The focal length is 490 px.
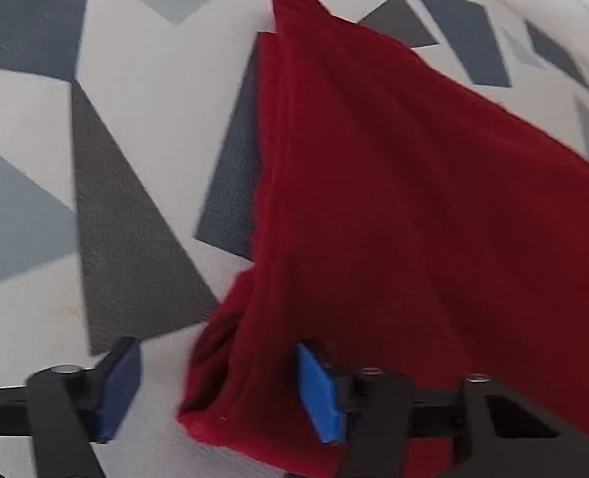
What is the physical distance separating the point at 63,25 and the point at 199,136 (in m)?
0.102

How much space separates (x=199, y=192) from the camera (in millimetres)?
206

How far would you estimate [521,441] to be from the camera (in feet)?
0.238

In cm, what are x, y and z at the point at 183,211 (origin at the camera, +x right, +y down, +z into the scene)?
(-4.5, -1.1, 19.9)

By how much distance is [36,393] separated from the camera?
0.084 m

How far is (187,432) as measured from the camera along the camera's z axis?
0.157 meters

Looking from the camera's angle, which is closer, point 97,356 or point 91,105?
point 97,356

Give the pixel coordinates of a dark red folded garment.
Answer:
(444, 220)

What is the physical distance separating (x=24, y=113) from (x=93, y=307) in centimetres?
9.6

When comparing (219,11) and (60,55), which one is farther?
(219,11)

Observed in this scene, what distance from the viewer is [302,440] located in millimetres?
143

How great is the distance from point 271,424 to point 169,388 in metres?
0.042

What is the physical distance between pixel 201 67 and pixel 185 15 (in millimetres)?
45

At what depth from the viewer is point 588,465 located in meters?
0.064

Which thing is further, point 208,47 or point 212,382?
point 208,47

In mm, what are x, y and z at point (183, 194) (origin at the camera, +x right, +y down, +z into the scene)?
(-46, -19, 202)

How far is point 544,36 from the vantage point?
1.603 ft

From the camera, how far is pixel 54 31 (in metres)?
0.218
